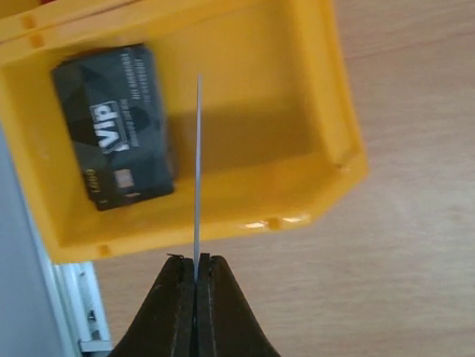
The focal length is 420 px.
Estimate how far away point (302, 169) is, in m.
0.252
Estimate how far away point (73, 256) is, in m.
0.225
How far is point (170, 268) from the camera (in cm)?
8.3
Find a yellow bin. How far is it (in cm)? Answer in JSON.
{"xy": [252, 28], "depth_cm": 25.9}
